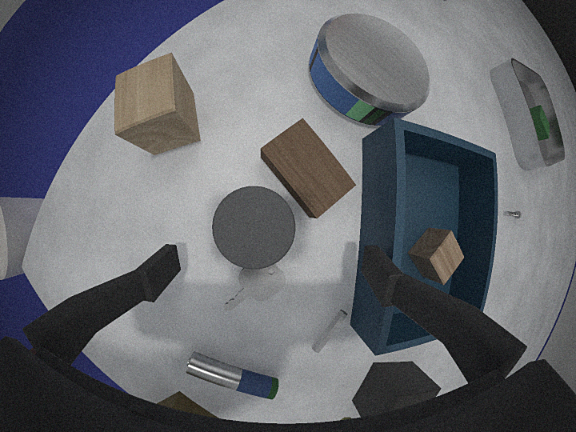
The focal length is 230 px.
Tell me the along-axis distance from the gripper's tips to the key. (Unit: meters)
Answer:
0.014
Tell me the along-axis distance from the gripper's tips to the block at (437, 254). (Unit: meters)
Answer:
0.005
Tell me the along-axis distance from the gripper's tips to the tray at (434, 199). (Unit: meters)
Answer:
0.043
Tell me the along-axis distance from the gripper's tips to the driver bit. (Unit: meters)
Answer:
0.008
